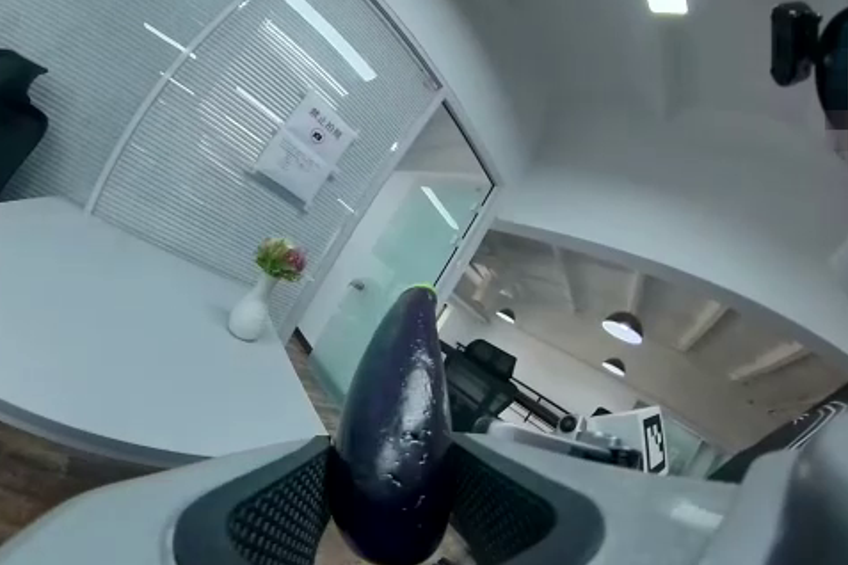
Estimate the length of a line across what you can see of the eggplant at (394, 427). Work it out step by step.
Physical size: about 4.7 cm
Edges: (338, 427), (450, 427)
Size in pixels = 450 - 338 = 112 px
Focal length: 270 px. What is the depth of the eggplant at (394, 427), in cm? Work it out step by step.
Depth = focal length * physical size / size in pixels = 270 * 4.7 / 112 = 11.3 cm
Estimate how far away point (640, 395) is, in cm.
406.1
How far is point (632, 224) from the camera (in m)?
1.421
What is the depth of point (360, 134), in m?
1.293
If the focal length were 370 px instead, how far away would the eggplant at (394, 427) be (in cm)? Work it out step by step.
Depth = focal length * physical size / size in pixels = 370 * 4.7 / 112 = 15.5 cm
